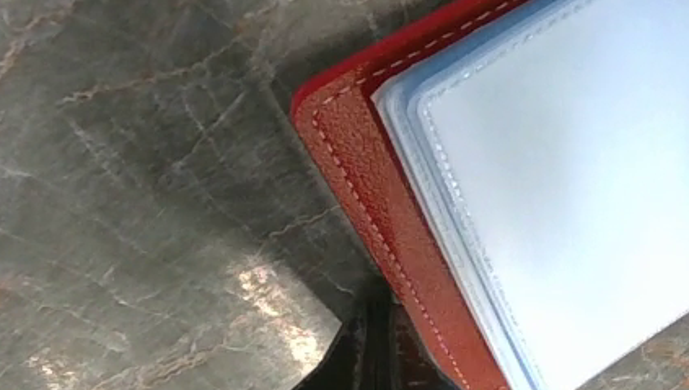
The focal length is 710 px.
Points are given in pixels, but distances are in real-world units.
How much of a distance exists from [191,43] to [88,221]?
0.036 m

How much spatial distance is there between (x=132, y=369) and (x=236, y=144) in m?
0.056

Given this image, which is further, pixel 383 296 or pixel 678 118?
pixel 383 296

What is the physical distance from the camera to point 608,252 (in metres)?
0.135

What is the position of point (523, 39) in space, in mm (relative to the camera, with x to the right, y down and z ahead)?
(27, -23, 104)

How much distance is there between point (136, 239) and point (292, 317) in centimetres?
3.7

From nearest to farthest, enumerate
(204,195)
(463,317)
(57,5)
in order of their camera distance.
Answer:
(57,5), (204,195), (463,317)

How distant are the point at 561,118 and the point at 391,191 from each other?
1.21 inches

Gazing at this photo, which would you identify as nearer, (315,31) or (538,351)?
(315,31)

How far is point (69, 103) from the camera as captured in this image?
10.7 centimetres

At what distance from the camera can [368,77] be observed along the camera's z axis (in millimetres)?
110

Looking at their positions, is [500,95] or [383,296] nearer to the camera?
[500,95]

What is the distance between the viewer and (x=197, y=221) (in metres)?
0.125

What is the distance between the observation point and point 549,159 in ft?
0.385

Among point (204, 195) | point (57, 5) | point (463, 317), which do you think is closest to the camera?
point (57, 5)

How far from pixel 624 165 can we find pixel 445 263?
3.7cm

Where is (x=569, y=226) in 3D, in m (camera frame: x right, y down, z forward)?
(0.041, 0.006, 0.127)

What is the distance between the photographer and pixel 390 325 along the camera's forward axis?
0.420 feet

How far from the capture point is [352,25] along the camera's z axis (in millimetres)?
109

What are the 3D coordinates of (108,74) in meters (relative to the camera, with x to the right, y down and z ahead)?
(-0.034, -0.017, 0.106)

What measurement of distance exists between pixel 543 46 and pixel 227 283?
0.071 metres

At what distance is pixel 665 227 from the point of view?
136mm

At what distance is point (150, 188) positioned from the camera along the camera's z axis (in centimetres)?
11.9
